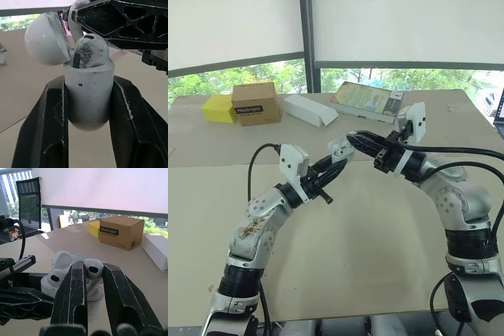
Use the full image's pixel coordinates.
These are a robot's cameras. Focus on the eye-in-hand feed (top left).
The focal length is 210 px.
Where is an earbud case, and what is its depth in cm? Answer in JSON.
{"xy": [86, 107], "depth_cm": 8.0}
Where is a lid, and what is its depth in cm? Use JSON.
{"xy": [46, 39], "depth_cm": 7.7}
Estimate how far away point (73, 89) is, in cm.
8.1
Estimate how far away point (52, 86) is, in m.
0.082
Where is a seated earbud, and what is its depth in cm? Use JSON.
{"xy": [88, 52], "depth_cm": 8.0}
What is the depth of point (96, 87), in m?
0.078
